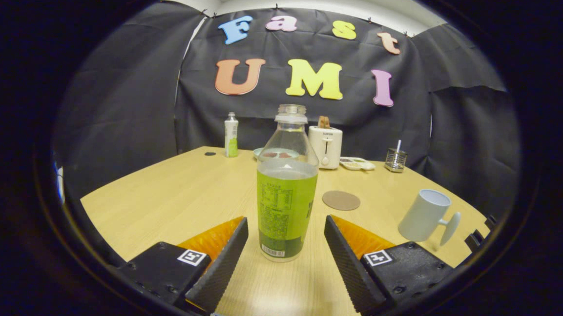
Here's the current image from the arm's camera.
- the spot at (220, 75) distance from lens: 78.2 cm.
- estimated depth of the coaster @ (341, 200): 33.4 cm.
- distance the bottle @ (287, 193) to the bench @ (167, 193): 32.8 cm.
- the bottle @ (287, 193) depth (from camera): 12.9 cm.
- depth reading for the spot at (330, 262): 15.8 cm.
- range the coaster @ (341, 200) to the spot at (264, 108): 70.2 cm.
